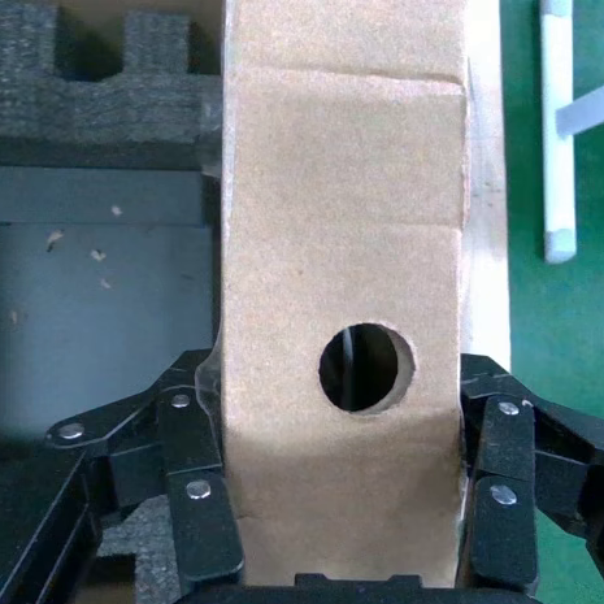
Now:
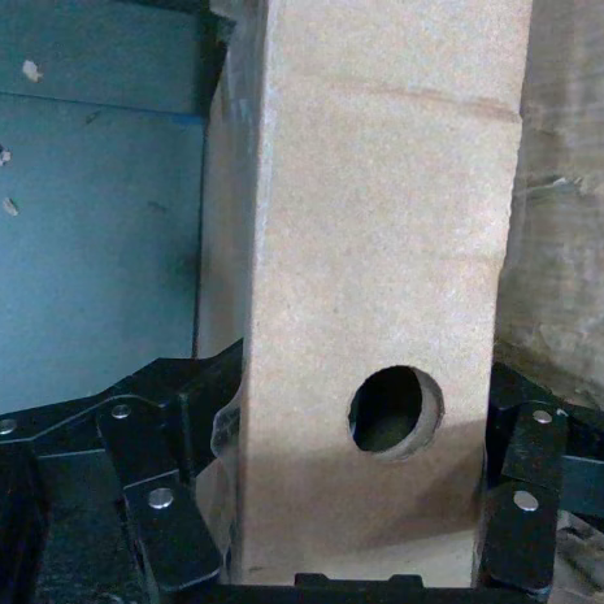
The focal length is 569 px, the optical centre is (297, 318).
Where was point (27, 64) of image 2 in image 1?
[114, 207]
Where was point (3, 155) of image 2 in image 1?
[101, 255]
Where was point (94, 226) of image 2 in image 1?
[151, 291]
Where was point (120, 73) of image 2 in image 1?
[161, 205]
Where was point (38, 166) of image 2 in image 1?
[120, 260]
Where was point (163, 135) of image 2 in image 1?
[188, 236]
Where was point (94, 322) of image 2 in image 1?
[154, 348]
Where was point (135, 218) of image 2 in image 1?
[175, 284]
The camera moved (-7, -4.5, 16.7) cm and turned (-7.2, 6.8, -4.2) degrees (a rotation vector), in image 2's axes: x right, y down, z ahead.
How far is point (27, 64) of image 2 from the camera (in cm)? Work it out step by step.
Same point in image 1: (114, 207)
Lens distortion: small
Without the rotation = (114, 207) rotated by (7.2, -6.8, 4.2) degrees = (40, 106)
Disparity in y = 106 − 64 = 42 px
Pixels from centre = 106 − 318 = -212 px
Depth = (focal length × move down − pixels from centre × move ahead) ÷ disparity = (569 × (-4.5) − (-212) × 16.7) ÷ 42 = (-2560.5 − (-3540.4)) ÷ 42 = 979.9 ÷ 42 = 23.3 cm
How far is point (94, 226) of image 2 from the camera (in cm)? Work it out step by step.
Same point in image 1: (151, 291)
Lens distortion: small
Without the rotation = (151, 291) rotated by (7.2, -6.8, 4.2) degrees = (79, 202)
Disparity in y = 202 − 226 = -24 px
Pixels from centre = 202 − 318 = -116 px
Depth = (focal length × move down − pixels from centre × move ahead) ÷ disparity = (569 × (-4.5) − (-116) × 16.7) ÷ (-24) = (-2560.5 − (-1937.2)) ÷ (-24) = -623.3 ÷ (-24) = 26.0 cm
